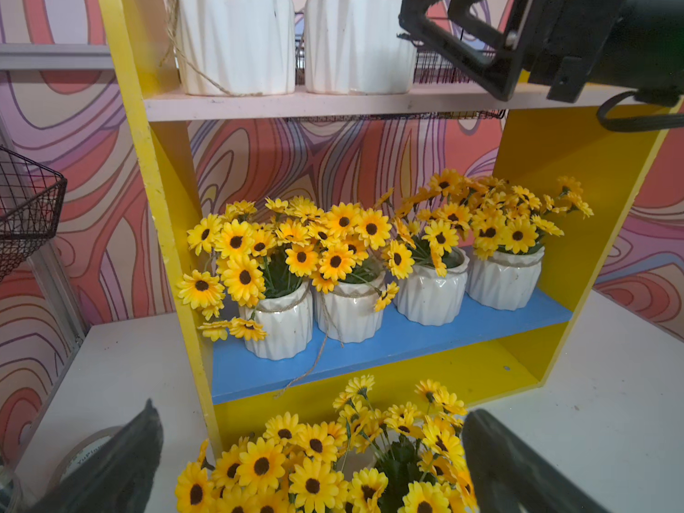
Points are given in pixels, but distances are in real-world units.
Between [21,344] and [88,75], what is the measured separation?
426mm

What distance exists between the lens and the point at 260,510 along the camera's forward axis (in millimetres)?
236

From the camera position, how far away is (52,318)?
0.531 meters

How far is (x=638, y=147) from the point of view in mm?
376

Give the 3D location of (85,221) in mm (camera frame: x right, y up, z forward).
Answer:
(-484, 62, 525)

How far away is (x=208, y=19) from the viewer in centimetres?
18.6

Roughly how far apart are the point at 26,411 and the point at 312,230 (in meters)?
0.566

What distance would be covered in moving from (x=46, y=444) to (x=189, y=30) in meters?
0.535

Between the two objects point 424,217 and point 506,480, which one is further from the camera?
point 424,217

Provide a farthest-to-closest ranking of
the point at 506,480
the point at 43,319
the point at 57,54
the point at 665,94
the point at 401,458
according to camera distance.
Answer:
the point at 43,319, the point at 57,54, the point at 401,458, the point at 665,94, the point at 506,480

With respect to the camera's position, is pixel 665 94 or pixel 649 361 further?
pixel 649 361

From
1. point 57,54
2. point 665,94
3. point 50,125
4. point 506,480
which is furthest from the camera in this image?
point 50,125

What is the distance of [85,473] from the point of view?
6.2 cm

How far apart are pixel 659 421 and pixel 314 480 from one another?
54.2 cm

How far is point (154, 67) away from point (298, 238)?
0.176 meters

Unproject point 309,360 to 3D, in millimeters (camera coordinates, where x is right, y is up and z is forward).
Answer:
(-40, -115, 360)

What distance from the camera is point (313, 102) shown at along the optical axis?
0.215 m

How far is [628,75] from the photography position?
6.95 inches

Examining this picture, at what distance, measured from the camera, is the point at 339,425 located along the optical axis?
1.006 feet

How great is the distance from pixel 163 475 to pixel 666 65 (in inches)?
22.02

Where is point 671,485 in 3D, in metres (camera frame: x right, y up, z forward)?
(0.395, -0.261, 0.420)

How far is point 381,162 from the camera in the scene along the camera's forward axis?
0.697m

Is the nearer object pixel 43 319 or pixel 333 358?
pixel 333 358
